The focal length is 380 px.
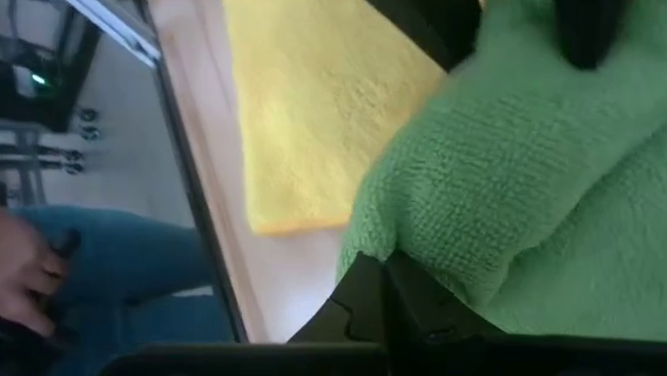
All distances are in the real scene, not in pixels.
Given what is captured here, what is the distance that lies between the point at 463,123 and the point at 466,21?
0.031 m

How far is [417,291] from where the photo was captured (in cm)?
7.6

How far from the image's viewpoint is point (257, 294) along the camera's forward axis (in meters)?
0.228

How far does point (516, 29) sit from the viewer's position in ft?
0.334

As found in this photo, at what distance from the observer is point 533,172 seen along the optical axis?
0.316 feet

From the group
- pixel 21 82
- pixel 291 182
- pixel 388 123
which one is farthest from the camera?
pixel 21 82

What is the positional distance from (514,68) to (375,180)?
47 mm

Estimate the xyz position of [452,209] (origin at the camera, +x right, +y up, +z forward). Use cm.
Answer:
(3.2, -0.6, 10.1)

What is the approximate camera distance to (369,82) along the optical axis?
164mm

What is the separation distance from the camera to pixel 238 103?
22.6 cm

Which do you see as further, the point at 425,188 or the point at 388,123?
the point at 388,123

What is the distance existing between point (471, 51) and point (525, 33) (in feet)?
0.048

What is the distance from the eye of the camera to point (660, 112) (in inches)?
3.85

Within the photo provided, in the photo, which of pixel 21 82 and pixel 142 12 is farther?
pixel 21 82

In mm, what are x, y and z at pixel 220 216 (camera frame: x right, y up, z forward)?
(-75, -19, 252)

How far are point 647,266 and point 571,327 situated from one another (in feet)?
0.092

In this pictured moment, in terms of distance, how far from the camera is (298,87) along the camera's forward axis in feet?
0.630

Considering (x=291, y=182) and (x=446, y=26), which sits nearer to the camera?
(x=446, y=26)

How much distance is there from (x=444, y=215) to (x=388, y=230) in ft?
0.052

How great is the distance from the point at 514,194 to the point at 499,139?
0.015m

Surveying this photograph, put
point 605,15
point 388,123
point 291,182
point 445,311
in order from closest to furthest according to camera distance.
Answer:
point 445,311
point 605,15
point 388,123
point 291,182

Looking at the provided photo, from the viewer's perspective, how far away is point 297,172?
190mm

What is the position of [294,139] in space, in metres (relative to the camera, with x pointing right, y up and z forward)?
(-0.020, 0.024, 0.193)
